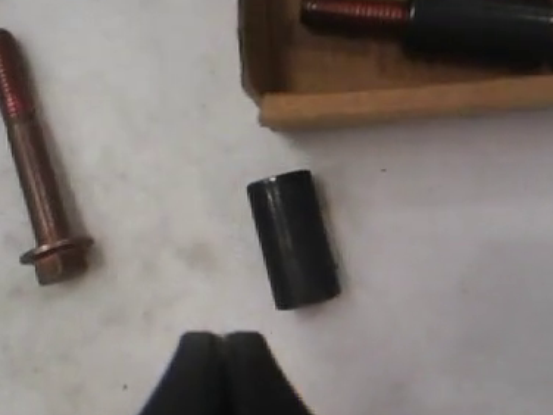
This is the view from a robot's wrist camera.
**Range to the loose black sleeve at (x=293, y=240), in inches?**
7.3 in

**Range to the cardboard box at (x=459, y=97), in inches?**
6.1 in

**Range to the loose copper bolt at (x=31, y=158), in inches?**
7.6 in

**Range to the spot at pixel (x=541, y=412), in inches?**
7.6 in

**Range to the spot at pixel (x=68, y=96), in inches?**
8.0 in

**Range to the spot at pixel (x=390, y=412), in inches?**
7.7 in

